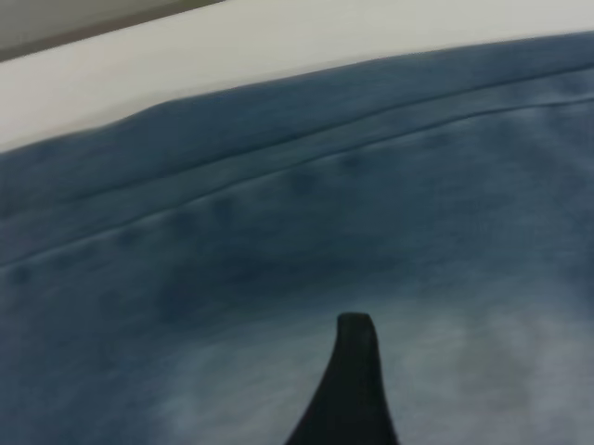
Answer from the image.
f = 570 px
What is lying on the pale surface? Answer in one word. Fabric
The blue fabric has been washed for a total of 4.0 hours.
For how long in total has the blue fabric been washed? 4.0 hours
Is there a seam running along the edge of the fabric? Yes, a seam runs along the fabric's edge.
Does point x=346, y=36 lie beyond 100 mm of the camera? yes
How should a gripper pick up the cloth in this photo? Pinch it gently at its edge and lift slowly so it doesn't snag or slip.
What's the z-distance of the denim at pixel x=277, y=232 from the camera? A rough figure will do. around 229 mm
